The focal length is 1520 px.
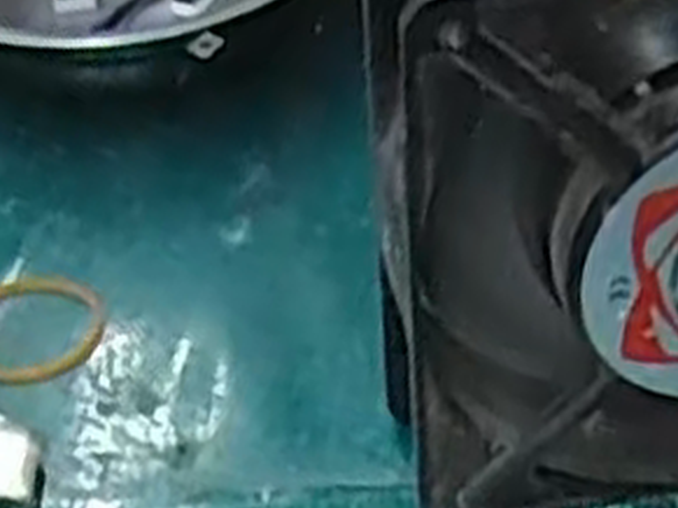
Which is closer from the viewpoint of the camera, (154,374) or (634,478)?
(634,478)

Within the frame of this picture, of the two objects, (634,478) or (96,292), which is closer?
(634,478)

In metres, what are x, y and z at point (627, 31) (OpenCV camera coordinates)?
(0.052, -0.040, 0.266)

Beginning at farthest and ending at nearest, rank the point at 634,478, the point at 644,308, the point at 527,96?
the point at 634,478 > the point at 644,308 > the point at 527,96

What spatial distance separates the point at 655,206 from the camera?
248mm

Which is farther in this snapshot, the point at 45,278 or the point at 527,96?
the point at 45,278

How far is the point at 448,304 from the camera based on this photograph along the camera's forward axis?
29.7 cm

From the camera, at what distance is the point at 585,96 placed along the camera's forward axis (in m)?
0.23

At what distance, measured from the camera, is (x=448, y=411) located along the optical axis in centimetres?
27.5

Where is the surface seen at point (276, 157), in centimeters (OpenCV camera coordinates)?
(-1.6, -2.4, 38.3)

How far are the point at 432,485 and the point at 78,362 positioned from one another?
0.309 feet

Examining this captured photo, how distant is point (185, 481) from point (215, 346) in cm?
3.8

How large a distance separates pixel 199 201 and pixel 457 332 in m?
0.10

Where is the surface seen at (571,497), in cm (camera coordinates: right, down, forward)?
(4.5, 4.6, 29.1)

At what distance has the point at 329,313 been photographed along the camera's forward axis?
13.52 inches

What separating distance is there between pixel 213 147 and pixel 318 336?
72 mm

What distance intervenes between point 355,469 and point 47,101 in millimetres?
153

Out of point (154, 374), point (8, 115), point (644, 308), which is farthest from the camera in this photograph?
point (8, 115)

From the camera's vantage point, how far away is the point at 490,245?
0.29 m

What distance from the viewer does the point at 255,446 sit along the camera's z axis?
1.033 feet

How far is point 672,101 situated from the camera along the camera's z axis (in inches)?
9.81

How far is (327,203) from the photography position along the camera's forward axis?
14.53 inches
